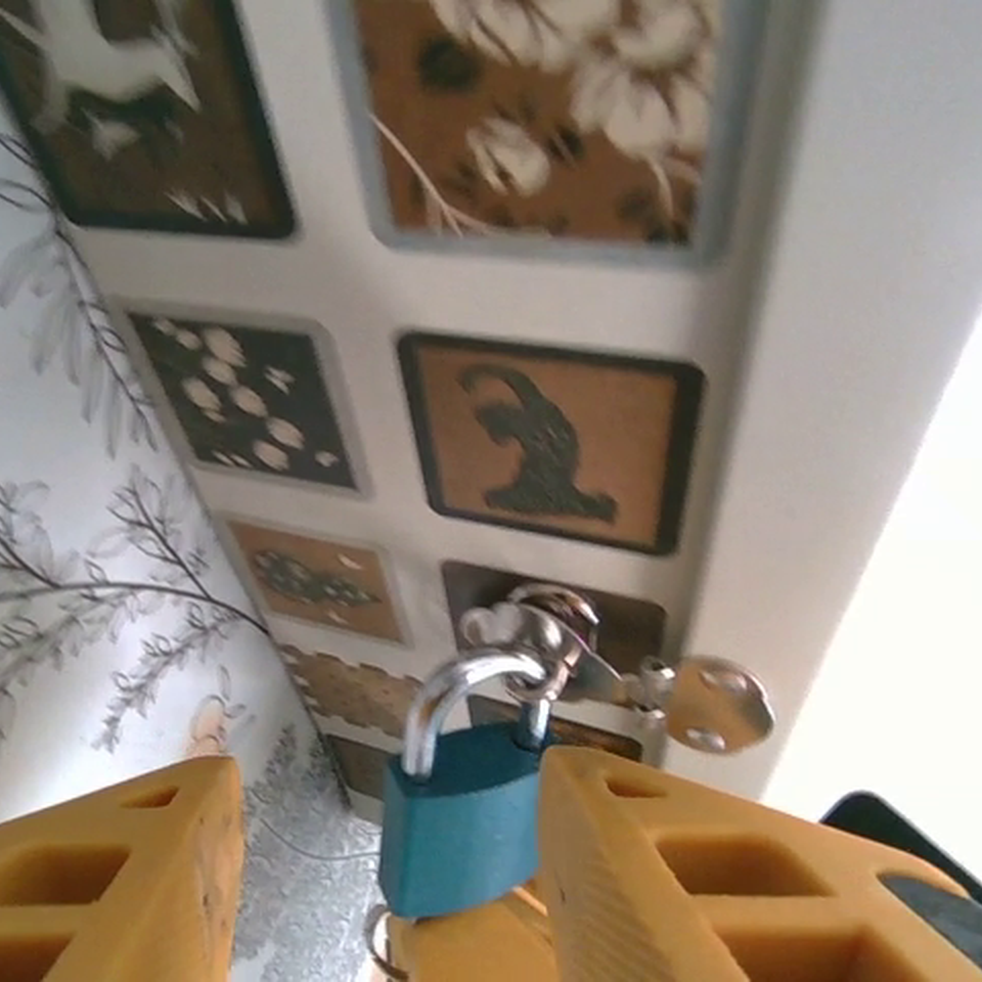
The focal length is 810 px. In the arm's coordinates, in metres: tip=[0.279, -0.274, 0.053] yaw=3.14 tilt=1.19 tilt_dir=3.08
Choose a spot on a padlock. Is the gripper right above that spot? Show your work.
Padlock: pixel (459, 829)
Going straight down, the gripper lands at: (104, 701)
Gap right in the image ≈ 0.013 m
Gap up in the image ≈ -0.019 m
Image right, in the arm's axes = (cos(yaw), sin(yaw)) = (cos(3.14), sin(3.14)) = (-1.000, 0.002)
Image up, in the arm's axes = (-sin(yaw), cos(yaw)) = (-0.002, -1.000)
Move = gap right × image right + gap up × image up = 0.013 × (-1.000, 0.002) + (-0.019) × (-0.002, -1.000) = (-0.013, 0.019) m
New position = tip + move = (0.279, -0.274) + (-0.013, 0.019) = (0.266, -0.255) m
Distance to move = √((-0.013)² + 0.019²) = 0.023 m
Lined up (within 0.02 m)? 0.023 ≥ 0.02, so no
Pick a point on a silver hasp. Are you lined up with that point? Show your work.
Silver hasp: pixel (543, 625)
Going straight down, the gripper lands at: (104, 701)
Gap right in the image ≈ 0.024 m
Gap up in the image ≈ 0.010 m
Image right, in the arm's axes = (cos(yaw), sin(yaw)) = (cos(3.14), sin(3.14)) = (-1.000, 0.002)
Image up, in the arm's axes = (-sin(yaw), cos(yaw)) = (-0.002, -1.000)
Move = gap right × image right + gap up × image up = 0.024 × (-1.000, 0.002) + 0.010 × (-0.002, -1.000) = (-0.024, -0.010) m
New position = tip + move = (0.279, -0.274) + (-0.024, -0.010) = (0.255, -0.284) m
Distance to move = √((-0.024)² + (-0.010)²) = 0.026 m
Lined up (within 0.02 m)? 0.026 ≥ 0.02, so no
